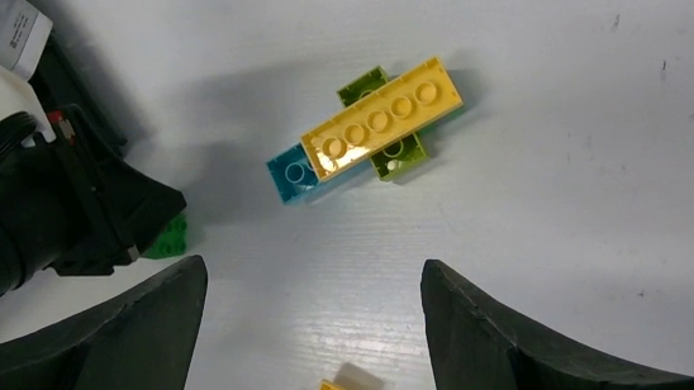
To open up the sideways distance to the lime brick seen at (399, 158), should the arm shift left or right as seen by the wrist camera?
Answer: left
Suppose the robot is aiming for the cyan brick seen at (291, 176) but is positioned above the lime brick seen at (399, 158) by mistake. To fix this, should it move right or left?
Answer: left
